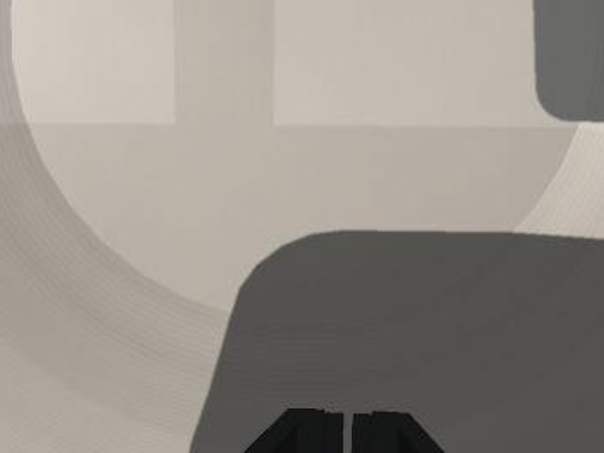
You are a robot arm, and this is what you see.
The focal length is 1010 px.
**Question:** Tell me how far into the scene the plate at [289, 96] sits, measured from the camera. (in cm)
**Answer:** The camera sees the plate at [289, 96] at a depth of 19.7 centimetres.

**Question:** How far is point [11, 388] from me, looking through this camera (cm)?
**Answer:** From the viewpoint of this photo, point [11, 388] is 19.3 centimetres away.

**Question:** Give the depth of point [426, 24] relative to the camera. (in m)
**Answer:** In camera coordinates, point [426, 24] has a depth of 0.195 metres.

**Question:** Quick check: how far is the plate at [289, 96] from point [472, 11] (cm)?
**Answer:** Point [472, 11] lies at a distance from the plate at [289, 96] of about 4.0 centimetres.

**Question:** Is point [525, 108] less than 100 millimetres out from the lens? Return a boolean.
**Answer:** False

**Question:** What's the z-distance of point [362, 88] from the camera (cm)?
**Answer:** The distance between the lens and point [362, 88] is 19.7 centimetres.

